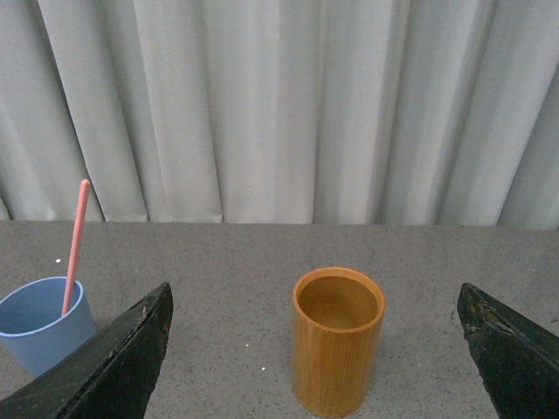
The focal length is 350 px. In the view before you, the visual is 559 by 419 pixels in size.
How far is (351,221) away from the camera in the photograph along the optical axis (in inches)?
26.58

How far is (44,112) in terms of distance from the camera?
21.81 inches

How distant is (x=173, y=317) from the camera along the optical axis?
18.08 inches

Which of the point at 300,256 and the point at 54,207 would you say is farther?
the point at 54,207

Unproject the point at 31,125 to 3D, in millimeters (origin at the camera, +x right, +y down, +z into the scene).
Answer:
(-407, -146, 566)

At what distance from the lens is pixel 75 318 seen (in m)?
0.342

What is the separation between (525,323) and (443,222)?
2.285 feet

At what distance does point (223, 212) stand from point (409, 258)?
1.129ft

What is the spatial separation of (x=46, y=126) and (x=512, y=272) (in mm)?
782

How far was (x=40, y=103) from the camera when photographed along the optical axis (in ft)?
1.793

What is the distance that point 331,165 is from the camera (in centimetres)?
63.7

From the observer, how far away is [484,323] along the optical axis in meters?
0.087

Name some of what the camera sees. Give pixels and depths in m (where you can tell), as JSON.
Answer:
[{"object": "holder", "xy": [338, 340], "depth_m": 0.290}, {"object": "cup", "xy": [44, 325]}]

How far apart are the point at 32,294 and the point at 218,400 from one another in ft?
0.753

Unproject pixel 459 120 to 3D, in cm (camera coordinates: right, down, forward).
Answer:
(31.2, -16.1, 59.8)

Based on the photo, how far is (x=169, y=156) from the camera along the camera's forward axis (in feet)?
1.916

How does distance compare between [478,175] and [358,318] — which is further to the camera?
[478,175]

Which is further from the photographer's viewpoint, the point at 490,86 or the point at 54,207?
the point at 54,207
